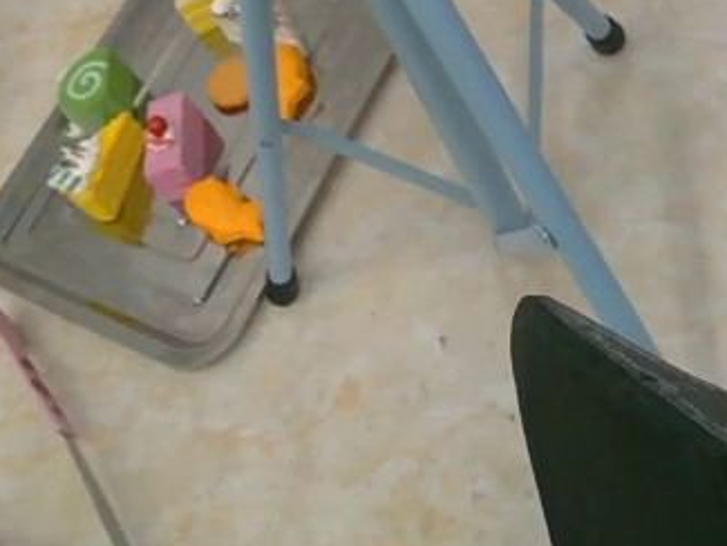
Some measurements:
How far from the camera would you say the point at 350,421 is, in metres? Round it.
Maybe 0.52 metres.
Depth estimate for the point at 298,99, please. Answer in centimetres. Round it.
Roughly 63 centimetres.
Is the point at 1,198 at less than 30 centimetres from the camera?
nope
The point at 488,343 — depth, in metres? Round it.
Approximately 0.51 metres.
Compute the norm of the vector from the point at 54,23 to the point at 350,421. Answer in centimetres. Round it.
Just about 47 centimetres.
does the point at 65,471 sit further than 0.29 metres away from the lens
yep
